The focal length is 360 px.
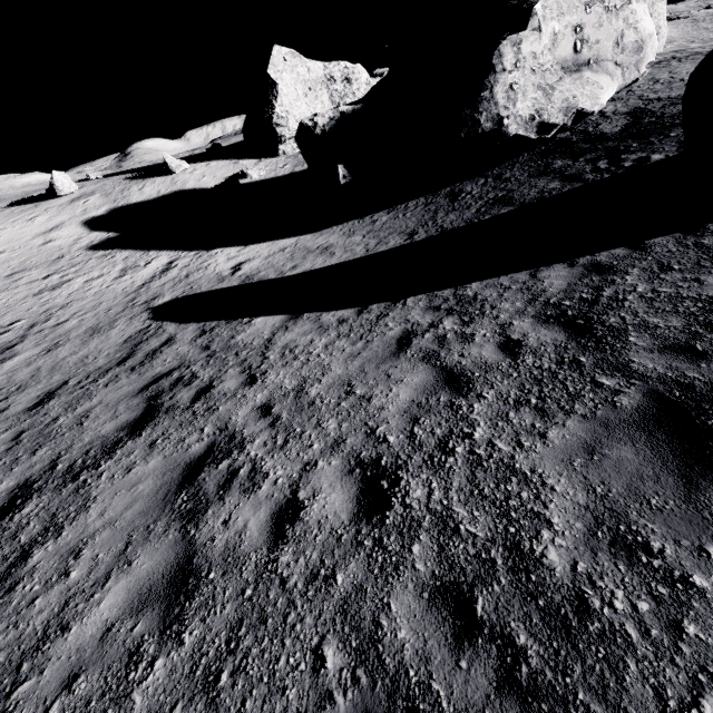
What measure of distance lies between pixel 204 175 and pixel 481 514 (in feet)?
116

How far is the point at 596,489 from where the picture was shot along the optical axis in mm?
3188

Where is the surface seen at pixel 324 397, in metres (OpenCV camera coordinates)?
(-0.52, 0.67, 5.88)

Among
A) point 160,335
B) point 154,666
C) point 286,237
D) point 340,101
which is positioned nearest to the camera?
point 154,666

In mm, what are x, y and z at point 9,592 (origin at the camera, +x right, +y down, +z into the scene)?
(-3958, 2688, 4066)

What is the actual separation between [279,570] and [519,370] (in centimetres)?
393

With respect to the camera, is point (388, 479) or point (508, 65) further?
point (508, 65)

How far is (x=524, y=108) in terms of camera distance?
15.2 meters

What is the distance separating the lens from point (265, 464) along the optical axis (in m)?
4.83

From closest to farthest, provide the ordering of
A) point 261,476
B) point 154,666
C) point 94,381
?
point 154,666
point 261,476
point 94,381

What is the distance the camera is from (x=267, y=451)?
5.05 metres

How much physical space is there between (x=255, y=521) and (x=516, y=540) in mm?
2704

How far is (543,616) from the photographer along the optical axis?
2.50 meters

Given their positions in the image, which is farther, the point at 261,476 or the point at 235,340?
the point at 235,340

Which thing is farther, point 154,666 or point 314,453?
point 314,453

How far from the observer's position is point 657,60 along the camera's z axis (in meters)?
26.6

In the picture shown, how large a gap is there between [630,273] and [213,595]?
786 cm

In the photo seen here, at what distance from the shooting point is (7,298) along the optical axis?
17094 millimetres

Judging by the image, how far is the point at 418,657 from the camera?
251 centimetres

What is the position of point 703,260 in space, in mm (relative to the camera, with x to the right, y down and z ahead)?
(5749, -1597, 5906)

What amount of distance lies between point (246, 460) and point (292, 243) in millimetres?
14490

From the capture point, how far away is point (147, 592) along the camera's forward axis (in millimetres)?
3607

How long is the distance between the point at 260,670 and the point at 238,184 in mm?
31156
